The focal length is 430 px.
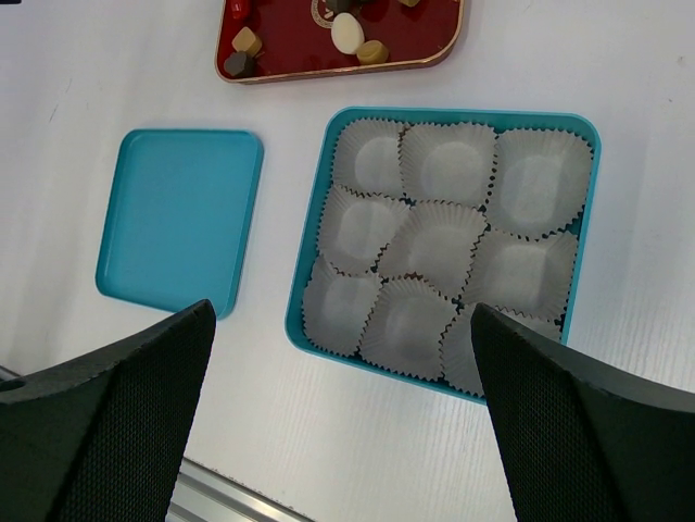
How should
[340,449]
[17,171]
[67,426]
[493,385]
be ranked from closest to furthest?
[67,426], [493,385], [340,449], [17,171]

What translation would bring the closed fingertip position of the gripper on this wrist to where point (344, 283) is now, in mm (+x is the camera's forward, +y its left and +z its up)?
(184, 1, 0)

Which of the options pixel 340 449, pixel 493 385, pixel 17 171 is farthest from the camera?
pixel 17 171

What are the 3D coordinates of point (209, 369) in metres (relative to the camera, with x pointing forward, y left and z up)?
(0.402, 0.133, -0.103)

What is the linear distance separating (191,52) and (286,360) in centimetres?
34.5

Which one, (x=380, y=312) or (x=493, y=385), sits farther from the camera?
(x=380, y=312)

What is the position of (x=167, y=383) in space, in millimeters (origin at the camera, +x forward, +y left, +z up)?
(111, 48, -32)

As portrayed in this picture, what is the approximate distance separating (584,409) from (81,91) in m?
0.632

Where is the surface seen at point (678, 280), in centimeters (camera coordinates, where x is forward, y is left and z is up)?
(26.8, -20.9, -1.2)

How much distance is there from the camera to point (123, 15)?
511mm

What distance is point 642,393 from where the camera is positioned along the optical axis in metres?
0.073

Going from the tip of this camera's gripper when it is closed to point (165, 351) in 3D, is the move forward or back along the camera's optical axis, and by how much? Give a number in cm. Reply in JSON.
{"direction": "back", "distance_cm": 3.9}

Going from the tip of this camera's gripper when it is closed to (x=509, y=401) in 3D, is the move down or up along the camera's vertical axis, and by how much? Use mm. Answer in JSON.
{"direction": "down", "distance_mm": 20}

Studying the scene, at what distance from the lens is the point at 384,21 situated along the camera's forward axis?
1.210 ft

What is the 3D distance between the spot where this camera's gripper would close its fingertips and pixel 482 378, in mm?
52

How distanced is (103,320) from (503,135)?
1.448 ft

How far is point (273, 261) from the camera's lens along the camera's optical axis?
0.388 meters

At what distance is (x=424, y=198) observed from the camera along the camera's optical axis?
0.321 meters

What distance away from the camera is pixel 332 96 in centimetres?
38.3

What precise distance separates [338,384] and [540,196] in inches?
8.30

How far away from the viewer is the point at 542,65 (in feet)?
1.035

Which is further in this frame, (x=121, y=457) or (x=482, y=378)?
(x=482, y=378)

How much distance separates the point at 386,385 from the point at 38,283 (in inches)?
17.88

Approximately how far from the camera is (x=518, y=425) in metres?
0.109

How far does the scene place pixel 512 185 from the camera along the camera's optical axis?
29.9 cm

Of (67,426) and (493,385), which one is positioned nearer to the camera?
(67,426)

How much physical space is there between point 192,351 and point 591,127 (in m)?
0.245
